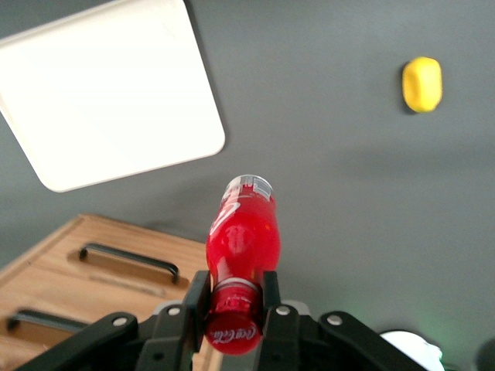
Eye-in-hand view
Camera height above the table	51.1cm.
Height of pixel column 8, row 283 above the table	20.1cm.
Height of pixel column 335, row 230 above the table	0.0cm.
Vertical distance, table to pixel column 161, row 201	0.0cm.
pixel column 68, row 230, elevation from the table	6.3cm.
